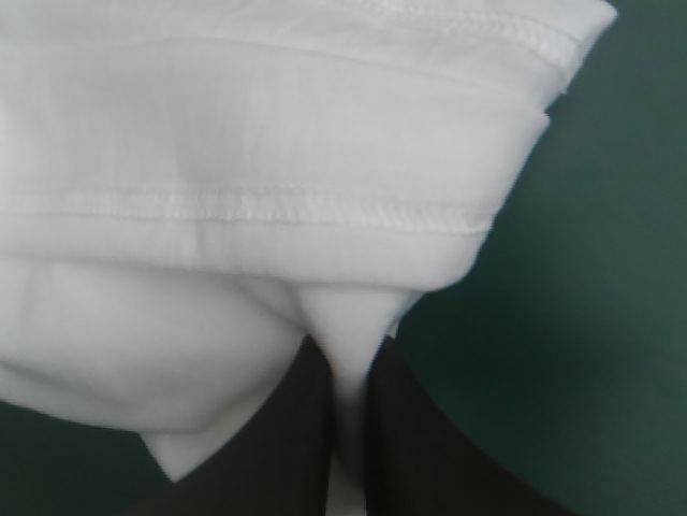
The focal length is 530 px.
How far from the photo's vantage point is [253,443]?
2.99 inches

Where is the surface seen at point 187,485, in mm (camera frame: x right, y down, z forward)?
(-19, 30, 65)

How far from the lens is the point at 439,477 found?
6.8 cm

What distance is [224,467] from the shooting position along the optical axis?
2.73 inches

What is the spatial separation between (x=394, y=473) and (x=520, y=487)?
0.016 meters

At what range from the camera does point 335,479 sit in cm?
11.9

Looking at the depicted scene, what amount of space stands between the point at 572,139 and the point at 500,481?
0.105m

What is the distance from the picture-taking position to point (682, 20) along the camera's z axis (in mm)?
137

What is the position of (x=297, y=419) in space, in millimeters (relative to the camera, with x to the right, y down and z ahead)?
(-7, 29, 83)

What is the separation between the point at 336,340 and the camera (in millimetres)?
104

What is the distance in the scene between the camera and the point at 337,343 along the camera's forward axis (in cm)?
10.4

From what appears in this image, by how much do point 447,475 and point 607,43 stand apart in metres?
0.124

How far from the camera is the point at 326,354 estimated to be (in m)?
0.104

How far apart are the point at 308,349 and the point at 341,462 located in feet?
0.094

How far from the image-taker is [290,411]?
0.085m

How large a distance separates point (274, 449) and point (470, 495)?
0.027 metres

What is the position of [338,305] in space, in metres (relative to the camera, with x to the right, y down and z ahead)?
(-0.001, 0.014, 0.104)
